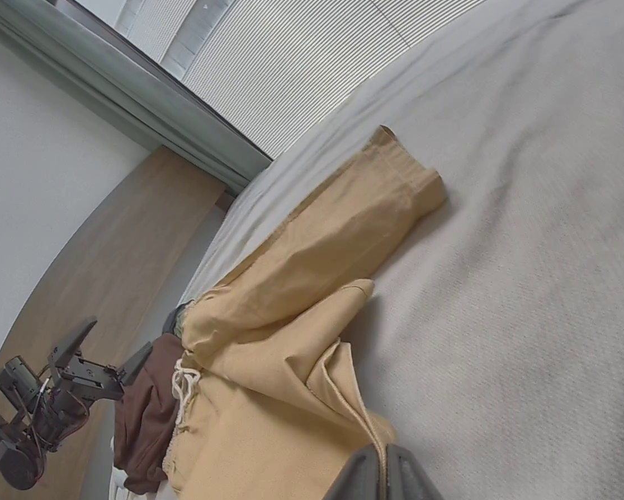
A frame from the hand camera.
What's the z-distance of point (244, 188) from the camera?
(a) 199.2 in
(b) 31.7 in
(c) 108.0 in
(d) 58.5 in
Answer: (d) 58.5 in
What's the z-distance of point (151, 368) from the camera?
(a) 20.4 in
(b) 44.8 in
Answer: (a) 20.4 in
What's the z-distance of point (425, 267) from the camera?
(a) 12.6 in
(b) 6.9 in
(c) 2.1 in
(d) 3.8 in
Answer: (b) 6.9 in
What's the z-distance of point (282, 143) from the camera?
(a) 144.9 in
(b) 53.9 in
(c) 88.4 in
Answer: (b) 53.9 in
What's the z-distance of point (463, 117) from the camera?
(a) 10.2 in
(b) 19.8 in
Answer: (a) 10.2 in
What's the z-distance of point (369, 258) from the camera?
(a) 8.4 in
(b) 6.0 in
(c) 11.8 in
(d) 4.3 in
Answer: (a) 8.4 in
